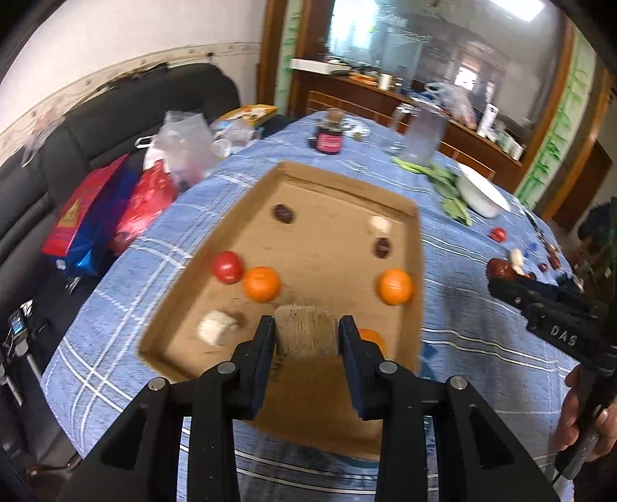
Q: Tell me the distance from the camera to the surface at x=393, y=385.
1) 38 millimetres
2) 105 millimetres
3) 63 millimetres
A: 3) 63 millimetres
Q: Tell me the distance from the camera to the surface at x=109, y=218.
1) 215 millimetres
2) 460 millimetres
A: 2) 460 millimetres
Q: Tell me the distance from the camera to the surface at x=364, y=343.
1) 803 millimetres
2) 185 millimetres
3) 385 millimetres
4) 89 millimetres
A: 4) 89 millimetres
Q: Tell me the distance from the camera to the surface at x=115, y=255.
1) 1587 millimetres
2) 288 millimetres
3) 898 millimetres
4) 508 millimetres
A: 4) 508 millimetres
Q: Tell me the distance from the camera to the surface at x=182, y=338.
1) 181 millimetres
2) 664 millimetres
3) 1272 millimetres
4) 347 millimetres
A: 1) 181 millimetres
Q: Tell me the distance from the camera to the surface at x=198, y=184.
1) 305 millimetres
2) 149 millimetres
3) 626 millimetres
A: 1) 305 millimetres
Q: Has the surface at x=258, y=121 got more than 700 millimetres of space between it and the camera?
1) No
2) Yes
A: 2) Yes
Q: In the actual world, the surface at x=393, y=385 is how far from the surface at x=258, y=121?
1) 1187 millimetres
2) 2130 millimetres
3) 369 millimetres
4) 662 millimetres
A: 1) 1187 millimetres
